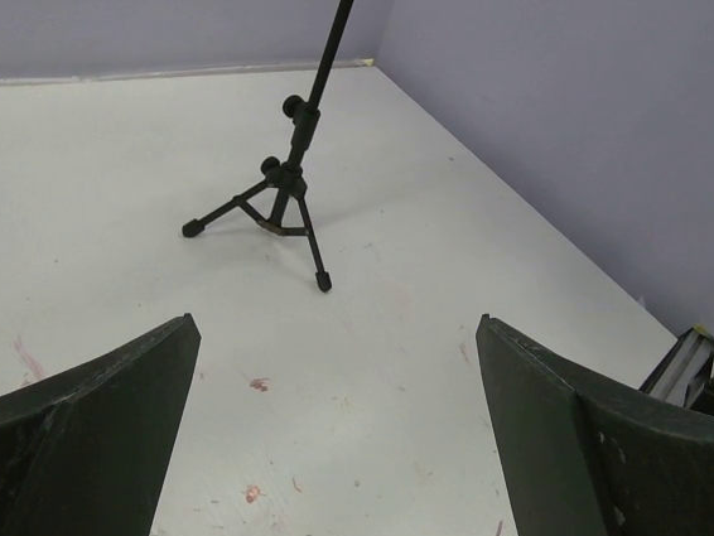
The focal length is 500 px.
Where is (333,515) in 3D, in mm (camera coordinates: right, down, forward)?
(-18, 193, 384)

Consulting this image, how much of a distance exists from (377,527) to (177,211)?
0.372 meters

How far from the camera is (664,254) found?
72.9cm

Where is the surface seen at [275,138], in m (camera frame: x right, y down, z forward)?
(-0.114, -0.181, 0.689)

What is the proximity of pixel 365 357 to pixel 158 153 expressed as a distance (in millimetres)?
346

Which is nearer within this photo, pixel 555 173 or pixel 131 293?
pixel 131 293

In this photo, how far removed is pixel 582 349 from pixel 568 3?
50.0 centimetres

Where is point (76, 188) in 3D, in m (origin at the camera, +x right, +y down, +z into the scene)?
(-0.291, -0.082, 0.509)

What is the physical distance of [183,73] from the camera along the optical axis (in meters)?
0.717

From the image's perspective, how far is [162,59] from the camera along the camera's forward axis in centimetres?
70.0

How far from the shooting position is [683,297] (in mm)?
730

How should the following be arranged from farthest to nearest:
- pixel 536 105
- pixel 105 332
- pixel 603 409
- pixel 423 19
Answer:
pixel 423 19 → pixel 536 105 → pixel 105 332 → pixel 603 409

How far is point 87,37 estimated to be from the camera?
613 millimetres

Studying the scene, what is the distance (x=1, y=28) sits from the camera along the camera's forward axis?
0.548 m

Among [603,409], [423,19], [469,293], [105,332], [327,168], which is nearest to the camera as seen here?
[603,409]

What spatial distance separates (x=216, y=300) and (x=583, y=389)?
1.401ft

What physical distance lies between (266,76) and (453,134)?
1.151 feet

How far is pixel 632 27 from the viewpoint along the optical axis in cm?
66.6

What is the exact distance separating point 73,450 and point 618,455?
88mm

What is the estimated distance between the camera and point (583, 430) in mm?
81

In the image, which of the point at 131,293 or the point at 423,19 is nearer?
the point at 131,293

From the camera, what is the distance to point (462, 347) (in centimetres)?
55.0

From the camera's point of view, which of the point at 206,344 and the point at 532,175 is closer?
the point at 206,344
